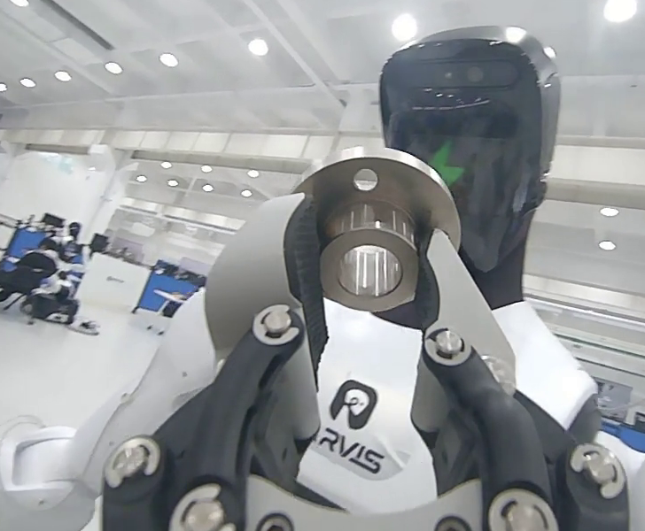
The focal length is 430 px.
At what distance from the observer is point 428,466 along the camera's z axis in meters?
0.265

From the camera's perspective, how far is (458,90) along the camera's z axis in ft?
1.102

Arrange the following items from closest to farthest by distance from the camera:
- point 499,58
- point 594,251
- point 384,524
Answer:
point 384,524
point 499,58
point 594,251

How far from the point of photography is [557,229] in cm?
577.5

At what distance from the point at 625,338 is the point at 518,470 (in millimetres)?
7402

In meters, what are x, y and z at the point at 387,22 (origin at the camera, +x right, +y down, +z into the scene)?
(0.645, -2.445, 4.049)

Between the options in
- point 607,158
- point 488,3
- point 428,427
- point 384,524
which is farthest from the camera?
point 607,158

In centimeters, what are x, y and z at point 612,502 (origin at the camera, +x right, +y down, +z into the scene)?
(4.9, 4.0, 6.7)

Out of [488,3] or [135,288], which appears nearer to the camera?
[488,3]

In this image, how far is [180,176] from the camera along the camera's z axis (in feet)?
23.926

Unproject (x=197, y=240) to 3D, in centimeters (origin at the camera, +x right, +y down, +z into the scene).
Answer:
(-204.3, -41.8, 711.4)

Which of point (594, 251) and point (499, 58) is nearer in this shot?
point (499, 58)

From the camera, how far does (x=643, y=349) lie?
5.771 m

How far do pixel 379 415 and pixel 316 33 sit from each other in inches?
190.49

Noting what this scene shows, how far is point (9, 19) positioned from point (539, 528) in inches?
311.63

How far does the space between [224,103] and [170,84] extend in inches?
34.47

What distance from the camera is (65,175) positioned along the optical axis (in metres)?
6.638

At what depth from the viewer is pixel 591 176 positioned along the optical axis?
14.583 feet

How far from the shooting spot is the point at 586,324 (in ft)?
19.949

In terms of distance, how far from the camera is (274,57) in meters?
5.208

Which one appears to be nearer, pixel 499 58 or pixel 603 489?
pixel 603 489

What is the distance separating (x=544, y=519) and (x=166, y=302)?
22.449 feet

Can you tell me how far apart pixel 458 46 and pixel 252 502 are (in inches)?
13.95
